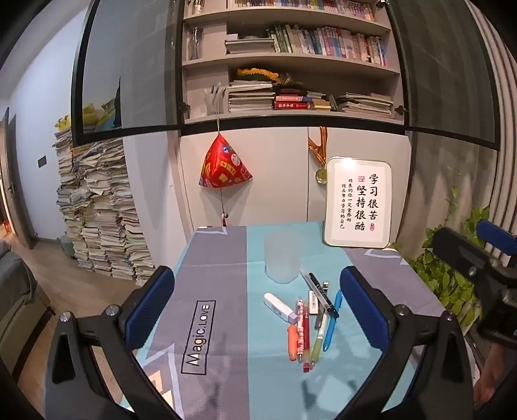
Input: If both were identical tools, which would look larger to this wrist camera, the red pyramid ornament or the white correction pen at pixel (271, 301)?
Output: The white correction pen
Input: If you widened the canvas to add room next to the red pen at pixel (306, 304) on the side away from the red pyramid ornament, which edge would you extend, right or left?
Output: Right
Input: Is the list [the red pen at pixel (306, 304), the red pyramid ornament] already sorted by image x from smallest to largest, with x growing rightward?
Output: No
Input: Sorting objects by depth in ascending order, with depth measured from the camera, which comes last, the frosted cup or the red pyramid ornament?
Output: The red pyramid ornament
